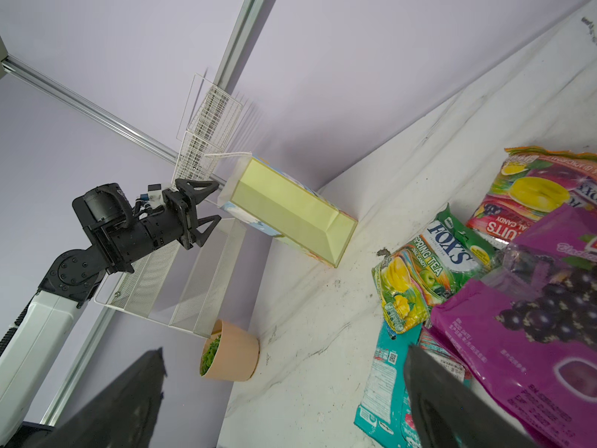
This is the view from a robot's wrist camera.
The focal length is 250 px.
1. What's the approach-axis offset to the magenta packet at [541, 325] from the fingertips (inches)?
2.8
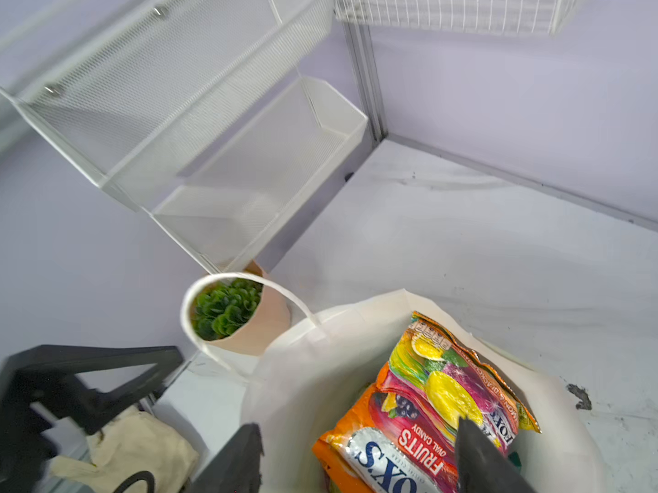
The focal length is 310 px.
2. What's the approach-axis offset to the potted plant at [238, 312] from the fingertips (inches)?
12.5
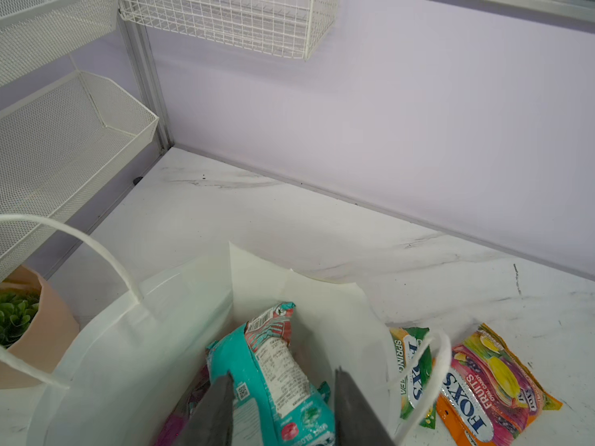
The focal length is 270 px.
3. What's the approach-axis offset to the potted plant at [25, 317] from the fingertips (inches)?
7.6
